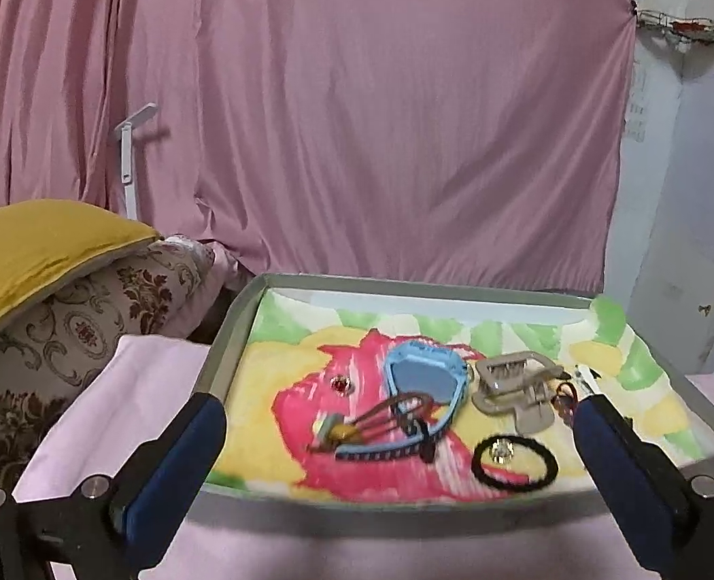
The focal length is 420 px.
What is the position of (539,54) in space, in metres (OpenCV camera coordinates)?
(0.494, -0.658, 0.948)

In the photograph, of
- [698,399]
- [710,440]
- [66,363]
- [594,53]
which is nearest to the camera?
[710,440]

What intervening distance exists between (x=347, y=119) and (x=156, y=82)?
2.037 feet

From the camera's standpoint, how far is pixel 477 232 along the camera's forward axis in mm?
1197

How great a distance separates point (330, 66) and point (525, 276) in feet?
2.81

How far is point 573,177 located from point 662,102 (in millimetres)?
447

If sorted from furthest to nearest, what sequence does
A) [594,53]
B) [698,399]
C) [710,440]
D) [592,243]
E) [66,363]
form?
[592,243]
[594,53]
[66,363]
[698,399]
[710,440]

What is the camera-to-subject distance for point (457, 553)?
0.17m

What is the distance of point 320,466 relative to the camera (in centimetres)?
21.2

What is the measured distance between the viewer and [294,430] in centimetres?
23.9

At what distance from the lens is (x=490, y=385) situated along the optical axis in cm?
25.4

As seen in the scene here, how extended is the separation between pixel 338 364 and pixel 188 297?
678 millimetres

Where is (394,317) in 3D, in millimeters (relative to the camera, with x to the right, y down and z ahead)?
(34, 26, 382)

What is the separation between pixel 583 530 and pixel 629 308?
1.39 metres

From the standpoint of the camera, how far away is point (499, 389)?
253 mm

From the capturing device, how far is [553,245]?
1.18 meters

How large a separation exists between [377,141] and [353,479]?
3.463ft

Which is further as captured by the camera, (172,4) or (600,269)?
(600,269)

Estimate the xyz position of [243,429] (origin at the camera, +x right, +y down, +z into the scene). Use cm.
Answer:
(-6.9, 8.2, 23.2)

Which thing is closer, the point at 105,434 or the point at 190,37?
the point at 105,434

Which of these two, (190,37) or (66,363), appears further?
(190,37)

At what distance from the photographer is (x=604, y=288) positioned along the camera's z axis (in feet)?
4.11

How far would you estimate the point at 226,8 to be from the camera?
0.97 m
